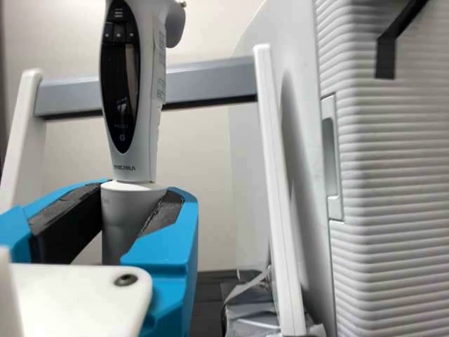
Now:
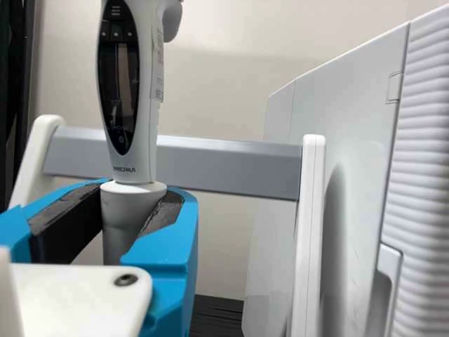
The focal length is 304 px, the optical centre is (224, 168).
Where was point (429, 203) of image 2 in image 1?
[346, 47]
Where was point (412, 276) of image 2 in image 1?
[345, 106]
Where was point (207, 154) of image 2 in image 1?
[177, 74]
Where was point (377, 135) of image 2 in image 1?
[307, 24]
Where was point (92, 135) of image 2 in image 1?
[74, 79]
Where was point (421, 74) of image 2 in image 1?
out of view
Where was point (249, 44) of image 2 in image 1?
[204, 39]
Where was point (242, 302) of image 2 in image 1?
[237, 269]
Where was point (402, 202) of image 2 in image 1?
[330, 58]
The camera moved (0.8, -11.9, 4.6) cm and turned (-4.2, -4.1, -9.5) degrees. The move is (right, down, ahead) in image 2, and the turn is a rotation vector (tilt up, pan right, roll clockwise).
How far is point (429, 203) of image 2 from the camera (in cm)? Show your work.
In image 1: (346, 47)
Lens distortion: small
With the camera's turn undone = (346, 47) rotated by (4.2, 4.1, 9.5) degrees = (398, 41)
Parallax in y = 41 - 203 = -162 px
Pixels from centre = 41 - 168 = -127 px
Depth = (focal length × move down - pixels from centre × move ahead) / parallax = (304 × (-11.9) - (-127) × 4.6) / (-162) = (-3617.6 - (-584.2)) / (-162) = -3033.4 / (-162) = 18.7 cm
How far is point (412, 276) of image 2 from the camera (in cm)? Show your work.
In image 1: (345, 106)
Lens distortion: small
With the camera's turn undone = (345, 106) rotated by (4.2, 4.1, 9.5) degrees = (384, 104)
Parallax in y = 104 - 276 = -172 px
Pixels from centre = 104 - 168 = -64 px
Depth = (focal length × move down - pixels from centre × move ahead) / parallax = (304 × (-11.9) - (-64) × 4.6) / (-172) = (-3617.6 - (-294.4)) / (-172) = -3323.2 / (-172) = 19.3 cm
